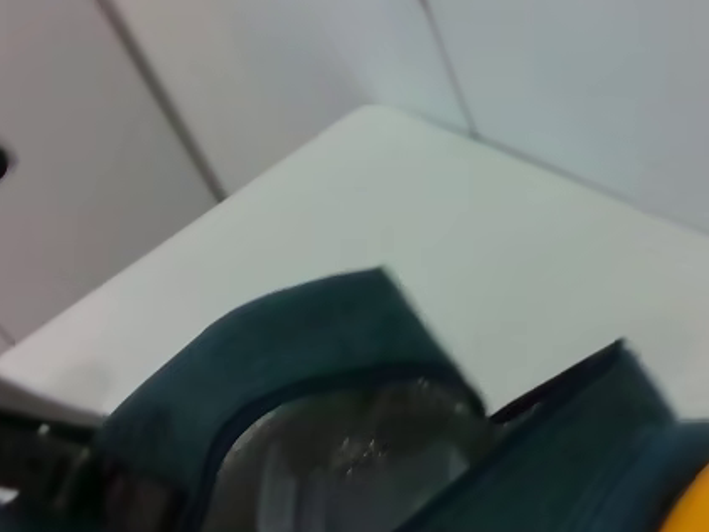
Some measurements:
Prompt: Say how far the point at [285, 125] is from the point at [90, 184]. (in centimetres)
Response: 51.8

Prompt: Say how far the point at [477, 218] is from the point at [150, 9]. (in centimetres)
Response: 66.8

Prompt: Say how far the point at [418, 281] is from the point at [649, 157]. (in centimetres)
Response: 16.6

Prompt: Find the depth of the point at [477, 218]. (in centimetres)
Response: 66.6

